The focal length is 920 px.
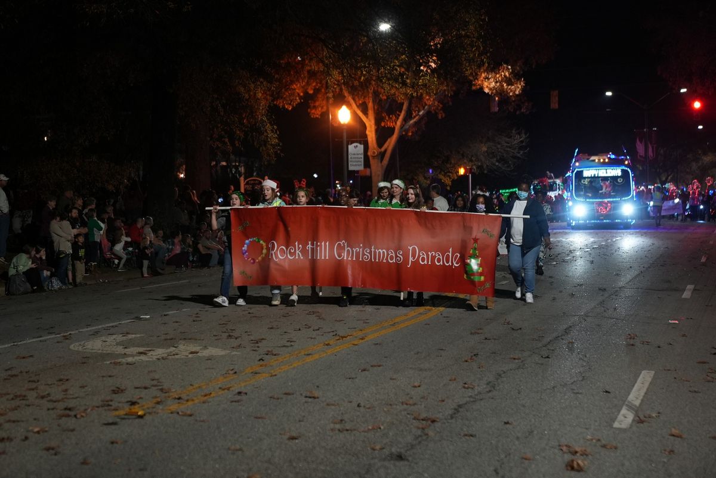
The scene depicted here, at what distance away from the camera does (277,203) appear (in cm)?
1455

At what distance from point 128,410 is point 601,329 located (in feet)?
21.4

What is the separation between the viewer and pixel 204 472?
561 centimetres

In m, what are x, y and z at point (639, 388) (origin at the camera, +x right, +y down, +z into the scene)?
(2.48, 1.31, 8.08)

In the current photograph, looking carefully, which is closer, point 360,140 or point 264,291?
point 264,291

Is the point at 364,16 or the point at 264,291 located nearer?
the point at 264,291

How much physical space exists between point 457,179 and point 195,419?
67405 millimetres

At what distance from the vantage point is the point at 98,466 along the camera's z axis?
5.72 meters

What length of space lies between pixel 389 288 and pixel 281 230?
76.0 inches

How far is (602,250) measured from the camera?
2619 cm

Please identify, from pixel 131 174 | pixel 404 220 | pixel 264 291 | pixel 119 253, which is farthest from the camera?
pixel 131 174

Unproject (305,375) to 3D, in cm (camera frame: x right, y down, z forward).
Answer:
(-49, 127, 857)

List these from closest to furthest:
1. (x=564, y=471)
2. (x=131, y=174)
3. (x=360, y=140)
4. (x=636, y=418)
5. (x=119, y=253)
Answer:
(x=564, y=471) → (x=636, y=418) → (x=119, y=253) → (x=131, y=174) → (x=360, y=140)

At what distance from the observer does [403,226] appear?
1408cm

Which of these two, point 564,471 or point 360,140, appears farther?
point 360,140

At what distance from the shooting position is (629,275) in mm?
18594

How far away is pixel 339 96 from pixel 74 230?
22.7 meters

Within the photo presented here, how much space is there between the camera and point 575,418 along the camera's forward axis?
7.00m

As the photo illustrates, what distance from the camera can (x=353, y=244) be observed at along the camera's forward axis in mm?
14234

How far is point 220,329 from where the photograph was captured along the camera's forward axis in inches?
457

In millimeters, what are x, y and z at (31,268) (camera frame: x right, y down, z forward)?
(-6653, 603, 18766)

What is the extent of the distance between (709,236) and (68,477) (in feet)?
102

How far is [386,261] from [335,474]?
28.2 feet
